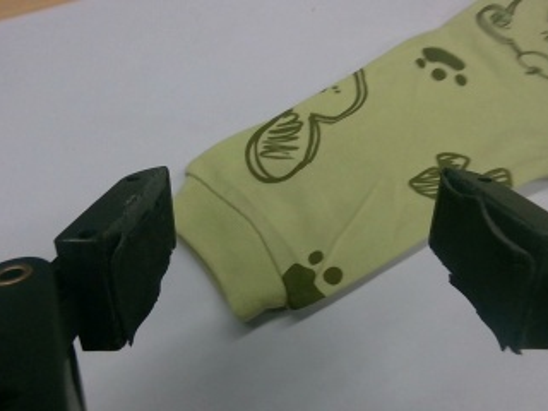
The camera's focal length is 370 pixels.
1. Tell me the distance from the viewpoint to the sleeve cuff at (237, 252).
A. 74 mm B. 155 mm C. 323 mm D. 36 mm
B. 155 mm
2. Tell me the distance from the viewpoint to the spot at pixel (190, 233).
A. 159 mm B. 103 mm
A. 159 mm
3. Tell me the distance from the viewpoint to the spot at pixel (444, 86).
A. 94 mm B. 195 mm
B. 195 mm
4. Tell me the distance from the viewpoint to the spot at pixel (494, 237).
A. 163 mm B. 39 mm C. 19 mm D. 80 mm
D. 80 mm
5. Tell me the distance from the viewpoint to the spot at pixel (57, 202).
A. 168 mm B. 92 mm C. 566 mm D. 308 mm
A. 168 mm
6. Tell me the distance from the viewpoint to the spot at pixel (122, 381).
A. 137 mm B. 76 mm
A. 137 mm
